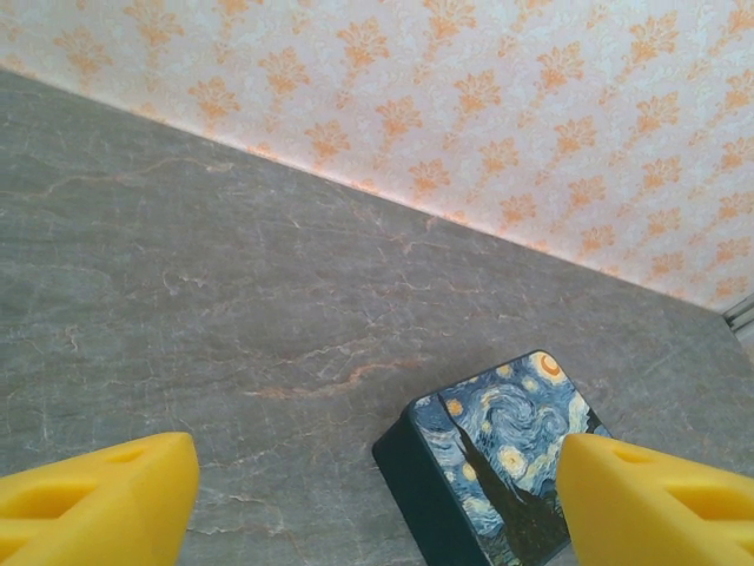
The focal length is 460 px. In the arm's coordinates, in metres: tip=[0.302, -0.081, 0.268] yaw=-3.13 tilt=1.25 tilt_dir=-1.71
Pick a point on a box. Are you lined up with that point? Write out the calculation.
Box: pixel (507, 472)
Spot straight below the gripper: below the picture
Error right in the picture ~ 0.178 m
Error up in the picture ~ 0.090 m
Picture right, in the arm's axes = (cos(yaw), sin(yaw)) = (cos(-3.13), sin(-3.13)) = (-1.000, -0.012)
Picture up, in the arm's axes = (-sin(yaw), cos(yaw)) = (0.012, -1.000)
Move = error right * picture right + error up * picture up = 0.178 * (-1.000, -0.012) + 0.090 * (0.012, -1.000) = (-0.177, -0.092) m
Target = tip + move = (0.302, -0.081) + (-0.177, -0.092) = (0.125, -0.173) m
Length of the move = sqrt((-0.177)**2 + (-0.092)**2) = 0.199 m
Lined up (within 0.02 m)? 0.199 >= 0.02, so no
